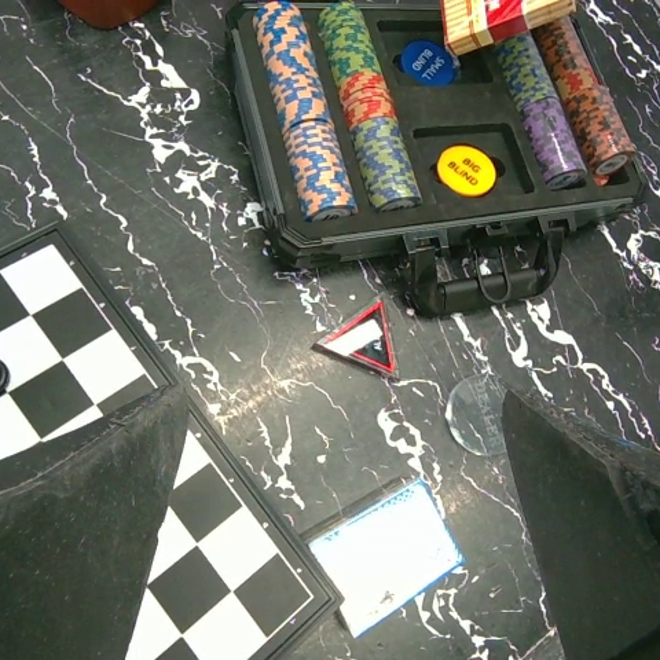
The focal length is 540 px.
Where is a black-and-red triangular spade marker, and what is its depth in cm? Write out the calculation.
Pixel: (359, 343)
Edges: (320, 351), (391, 337)
Apparent span = √((391 - 320)² + (351 - 337)²) = 72 px
Actual span ≈ 5.6 cm
Depth = focal length · actual span / apparent span = 540 · 5.6 / 72 = 42.0 cm
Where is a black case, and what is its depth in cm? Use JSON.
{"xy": [473, 110], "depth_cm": 44.1}
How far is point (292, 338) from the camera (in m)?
0.402
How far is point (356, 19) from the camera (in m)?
0.415
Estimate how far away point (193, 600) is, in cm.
31.8
